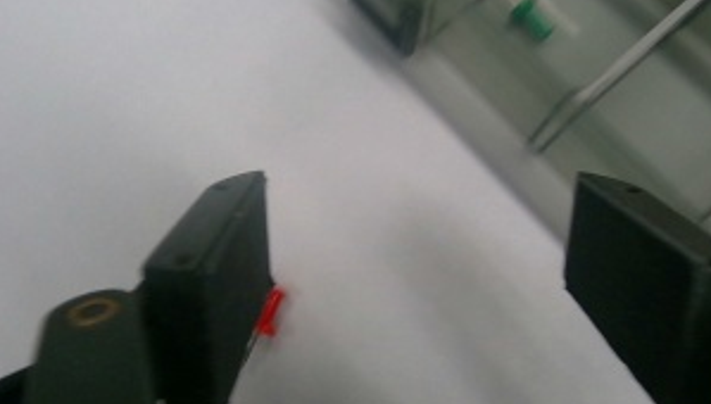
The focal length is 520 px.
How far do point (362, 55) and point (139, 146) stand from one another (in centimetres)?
7.5

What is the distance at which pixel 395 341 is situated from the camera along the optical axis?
0.145m

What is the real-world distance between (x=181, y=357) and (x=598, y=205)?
0.069 meters

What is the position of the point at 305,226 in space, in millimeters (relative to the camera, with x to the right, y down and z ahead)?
(-15, 7, 153)

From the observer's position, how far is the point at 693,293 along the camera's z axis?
2.58 inches

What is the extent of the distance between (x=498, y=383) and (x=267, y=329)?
65 mm

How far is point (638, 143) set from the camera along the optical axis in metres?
0.150

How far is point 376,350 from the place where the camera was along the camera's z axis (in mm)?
144

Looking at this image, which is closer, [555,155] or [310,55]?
[555,155]

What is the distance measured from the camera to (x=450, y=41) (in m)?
0.142

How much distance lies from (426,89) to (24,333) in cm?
13.8

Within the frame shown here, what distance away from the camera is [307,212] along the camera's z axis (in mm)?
153

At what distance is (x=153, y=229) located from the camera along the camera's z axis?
15.5 centimetres

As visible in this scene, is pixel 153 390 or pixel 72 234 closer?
pixel 153 390

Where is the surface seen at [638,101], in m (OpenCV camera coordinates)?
(0.086, -0.031, 0.153)

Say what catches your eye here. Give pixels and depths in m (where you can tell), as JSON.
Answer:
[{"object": "red pin", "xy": [274, 307]}, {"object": "green pin", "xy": [531, 15], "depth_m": 0.156}, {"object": "box", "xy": [631, 58]}]

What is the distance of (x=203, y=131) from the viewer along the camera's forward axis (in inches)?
6.31

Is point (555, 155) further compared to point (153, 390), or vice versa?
point (555, 155)
